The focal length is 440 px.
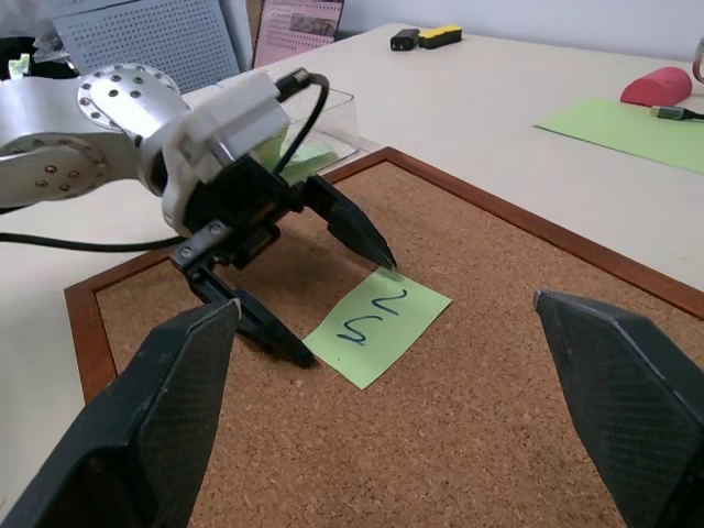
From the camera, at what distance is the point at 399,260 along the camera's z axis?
0.916 feet

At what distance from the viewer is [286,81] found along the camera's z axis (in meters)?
0.22

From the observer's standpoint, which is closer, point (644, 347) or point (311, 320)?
point (644, 347)

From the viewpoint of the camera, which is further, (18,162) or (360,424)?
(18,162)

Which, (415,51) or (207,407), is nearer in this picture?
(207,407)

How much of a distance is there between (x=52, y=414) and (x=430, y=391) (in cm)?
20.0

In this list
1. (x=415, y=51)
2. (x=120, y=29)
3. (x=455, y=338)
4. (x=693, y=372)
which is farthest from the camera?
(x=120, y=29)

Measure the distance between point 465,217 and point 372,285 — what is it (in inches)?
3.64

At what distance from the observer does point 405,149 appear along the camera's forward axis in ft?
1.40

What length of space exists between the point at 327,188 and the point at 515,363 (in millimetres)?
142

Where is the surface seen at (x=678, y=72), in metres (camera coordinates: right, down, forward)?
(0.332, -0.193, 0.428)

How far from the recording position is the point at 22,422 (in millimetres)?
228

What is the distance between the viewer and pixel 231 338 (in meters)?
0.09

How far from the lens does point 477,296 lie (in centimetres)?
24.5

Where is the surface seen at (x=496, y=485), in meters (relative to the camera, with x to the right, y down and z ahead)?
(0.058, 0.086, 0.166)

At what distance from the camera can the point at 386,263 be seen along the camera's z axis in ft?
0.86

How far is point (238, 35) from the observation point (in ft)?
4.58

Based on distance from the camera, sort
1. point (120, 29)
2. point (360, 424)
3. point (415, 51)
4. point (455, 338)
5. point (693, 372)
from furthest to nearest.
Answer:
point (120, 29) → point (415, 51) → point (455, 338) → point (360, 424) → point (693, 372)

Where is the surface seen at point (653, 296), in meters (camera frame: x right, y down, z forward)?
(0.164, 0.017, 0.228)

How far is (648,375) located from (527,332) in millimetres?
164

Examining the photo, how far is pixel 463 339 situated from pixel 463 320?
0.01 metres

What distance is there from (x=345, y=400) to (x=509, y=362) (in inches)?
3.20

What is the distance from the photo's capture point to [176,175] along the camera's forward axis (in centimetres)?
22.2
